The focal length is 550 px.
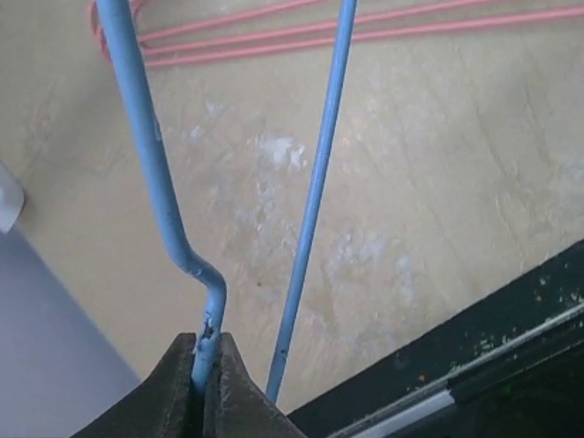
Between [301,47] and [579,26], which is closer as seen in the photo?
[579,26]

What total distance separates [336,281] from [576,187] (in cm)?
14.8

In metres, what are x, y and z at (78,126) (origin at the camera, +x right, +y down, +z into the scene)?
(-0.162, -0.070, 0.408)

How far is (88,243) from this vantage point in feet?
1.433

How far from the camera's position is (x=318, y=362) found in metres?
0.394

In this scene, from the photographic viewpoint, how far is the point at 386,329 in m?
0.369

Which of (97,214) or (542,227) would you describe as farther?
(97,214)

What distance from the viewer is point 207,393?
9.7cm

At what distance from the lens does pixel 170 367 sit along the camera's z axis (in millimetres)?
109

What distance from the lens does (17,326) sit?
0.450 metres

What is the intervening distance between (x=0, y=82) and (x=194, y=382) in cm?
40.9

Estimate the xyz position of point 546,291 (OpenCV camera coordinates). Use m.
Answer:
(0.146, 0.042, 0.331)

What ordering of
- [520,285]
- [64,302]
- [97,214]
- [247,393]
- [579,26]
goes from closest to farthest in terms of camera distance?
1. [247,393]
2. [579,26]
3. [520,285]
4. [97,214]
5. [64,302]

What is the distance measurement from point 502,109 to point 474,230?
2.71 inches

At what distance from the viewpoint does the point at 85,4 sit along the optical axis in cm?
37.7

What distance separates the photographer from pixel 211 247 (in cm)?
39.7

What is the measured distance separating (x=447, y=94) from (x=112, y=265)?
28.0cm

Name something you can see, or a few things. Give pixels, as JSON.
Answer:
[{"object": "light blue hanger", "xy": [124, 75]}]
